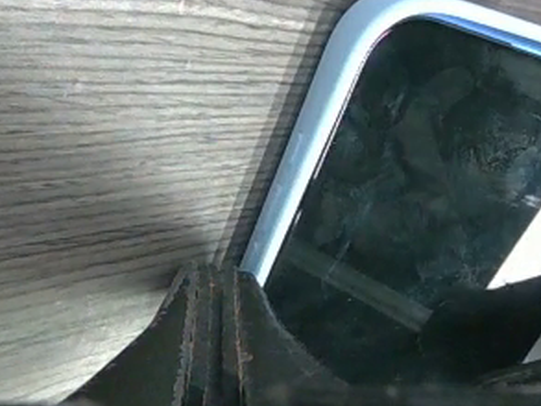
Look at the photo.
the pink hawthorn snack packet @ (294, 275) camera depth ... Pink hawthorn snack packet not visible.
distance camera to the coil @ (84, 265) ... No coil in this image.
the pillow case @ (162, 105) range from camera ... Can't see any pillow case.
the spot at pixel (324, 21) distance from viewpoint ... 13.5 centimetres.
